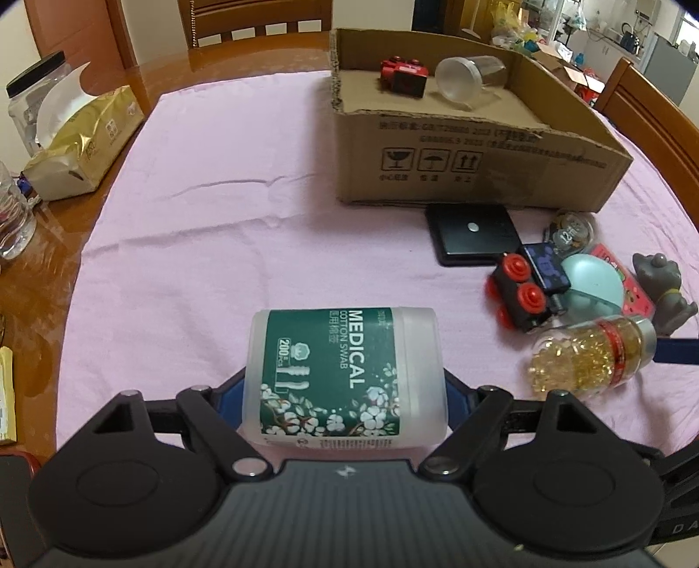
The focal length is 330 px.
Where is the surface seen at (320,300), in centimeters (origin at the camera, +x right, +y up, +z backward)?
(-1.4, -0.4, -18.8)

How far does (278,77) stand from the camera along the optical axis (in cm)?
33.8

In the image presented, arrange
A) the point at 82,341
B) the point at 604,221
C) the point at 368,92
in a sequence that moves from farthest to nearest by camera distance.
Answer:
the point at 368,92 > the point at 604,221 > the point at 82,341

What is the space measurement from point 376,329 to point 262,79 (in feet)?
1.213

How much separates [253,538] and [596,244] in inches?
11.63

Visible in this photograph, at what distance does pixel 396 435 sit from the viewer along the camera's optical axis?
111 mm

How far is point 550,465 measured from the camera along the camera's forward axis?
0.172ft

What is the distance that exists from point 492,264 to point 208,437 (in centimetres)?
19.8

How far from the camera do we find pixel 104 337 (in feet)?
0.555

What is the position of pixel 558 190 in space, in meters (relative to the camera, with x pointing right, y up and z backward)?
(0.171, 0.083, -0.210)

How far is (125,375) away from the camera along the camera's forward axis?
158mm

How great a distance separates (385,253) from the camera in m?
0.206

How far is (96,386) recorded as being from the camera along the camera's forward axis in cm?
15.3

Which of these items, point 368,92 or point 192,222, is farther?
point 368,92

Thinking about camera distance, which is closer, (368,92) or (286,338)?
(286,338)

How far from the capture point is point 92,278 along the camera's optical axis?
19.1 cm

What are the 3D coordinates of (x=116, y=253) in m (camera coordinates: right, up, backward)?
(-0.172, 0.031, -0.201)

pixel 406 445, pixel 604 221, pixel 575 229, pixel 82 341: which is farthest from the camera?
pixel 604 221

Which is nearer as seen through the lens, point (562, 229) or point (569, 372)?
point (569, 372)

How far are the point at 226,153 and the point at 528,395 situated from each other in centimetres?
29.6

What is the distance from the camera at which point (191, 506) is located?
0.045 metres

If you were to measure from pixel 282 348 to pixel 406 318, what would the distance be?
52 millimetres

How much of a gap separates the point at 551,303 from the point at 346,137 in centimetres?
15.6
